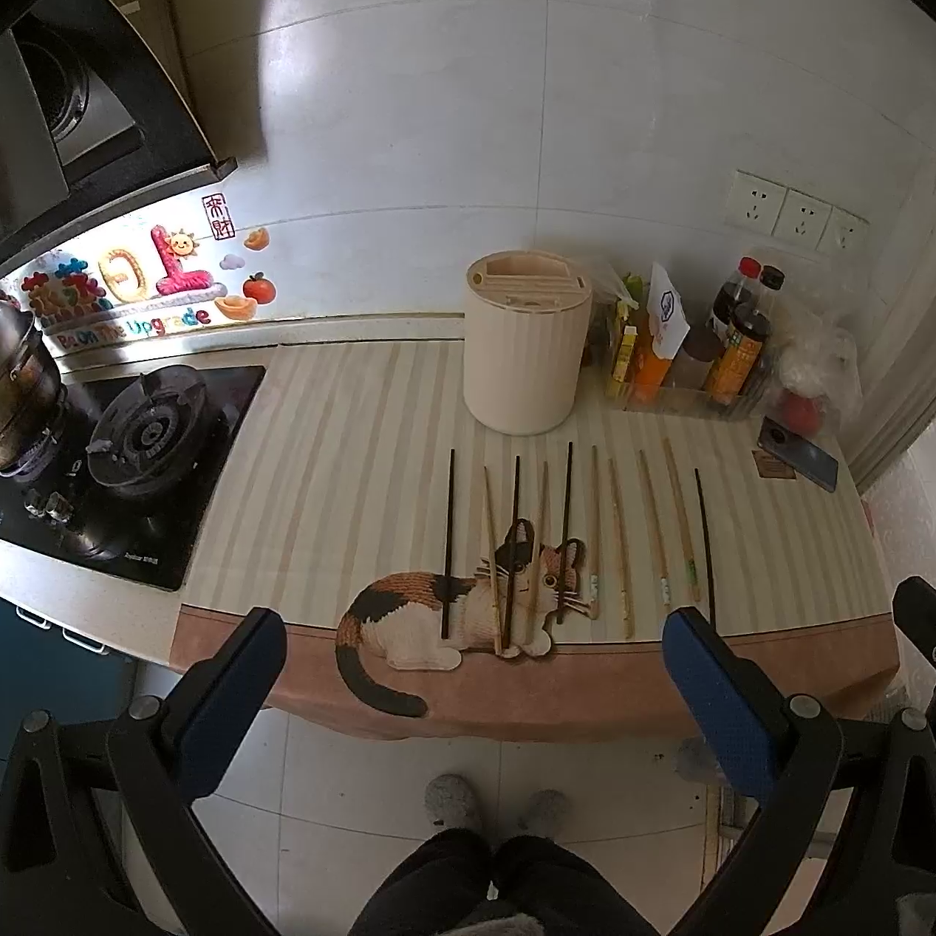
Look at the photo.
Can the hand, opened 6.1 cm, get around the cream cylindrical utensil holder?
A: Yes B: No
B
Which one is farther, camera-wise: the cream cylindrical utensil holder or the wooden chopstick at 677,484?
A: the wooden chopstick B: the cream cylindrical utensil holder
A
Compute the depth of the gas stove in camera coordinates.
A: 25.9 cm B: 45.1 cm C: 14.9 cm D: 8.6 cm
B
